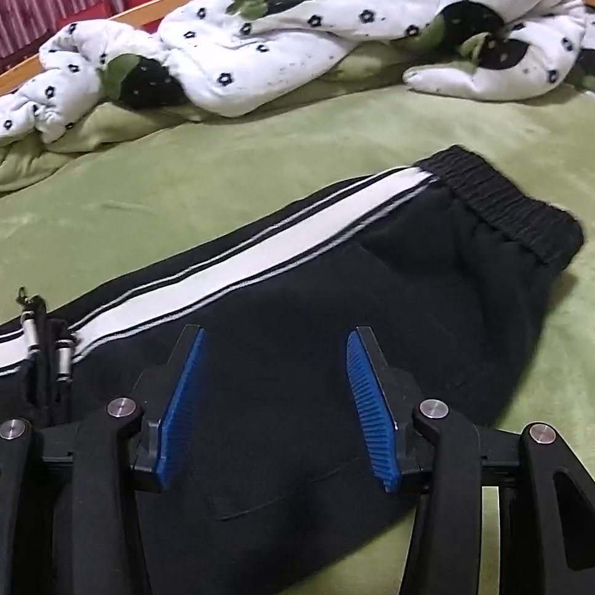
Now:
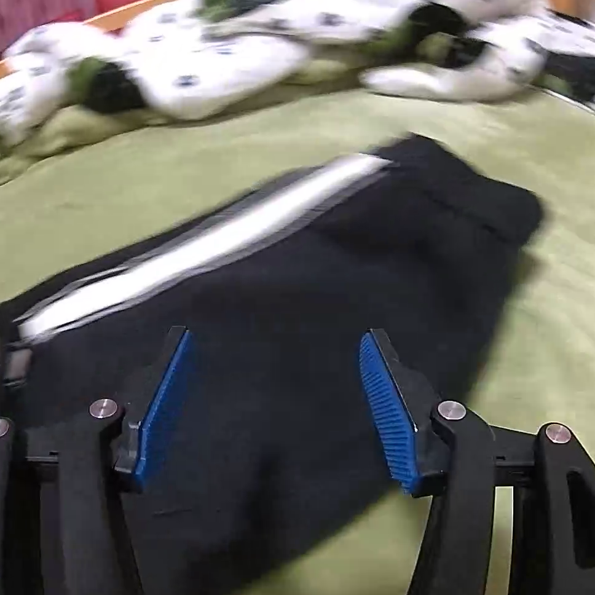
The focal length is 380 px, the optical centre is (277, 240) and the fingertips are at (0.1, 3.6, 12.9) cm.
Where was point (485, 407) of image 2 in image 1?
[512, 420]
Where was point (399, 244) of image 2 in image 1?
[440, 261]
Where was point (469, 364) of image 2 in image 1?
[502, 382]
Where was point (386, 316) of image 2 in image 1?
[423, 333]
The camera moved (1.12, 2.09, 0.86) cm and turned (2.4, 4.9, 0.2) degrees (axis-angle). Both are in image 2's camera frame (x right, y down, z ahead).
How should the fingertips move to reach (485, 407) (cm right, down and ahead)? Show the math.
In image 1: (512, 420)
Lens distortion: too large to triangulate
Depth ≈ 16.3 cm
Right of the camera ≈ 10.9 cm
Down from the camera ≈ 8.8 cm
Offset = (right, down, depth) - fingertips = (10.9, 8.8, 16.3) - (0.1, 3.6, 12.9) = (10.8, 5.2, 3.4) cm
Between the fingers? no
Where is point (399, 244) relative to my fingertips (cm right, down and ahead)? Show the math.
In image 1: (440, 261)
Lens distortion: small
With the camera's turn undone = (440, 261) rotated by (-2.4, -4.9, -0.2) degrees = (403, 276)
Parallax in y = 276 - 244 = 32 px
Pixels from centre = 276 - 240 = 36 px
Depth = (focal length · move down - pixels from centre · move ahead) / parallax = (380 · 2.09 - 36 · 0.86) / 32 = (794.2 - 30.96) / 32 = 763.24 / 32 = 23.9 cm
Right of the camera ≈ 7.9 cm
Down from the camera ≈ 0.3 cm
Offset = (right, down, depth) - fingertips = (7.9, 0.3, 23.9) - (0.1, 3.6, 12.9) = (7.8, -3.3, 11.0) cm
Between the fingers? no
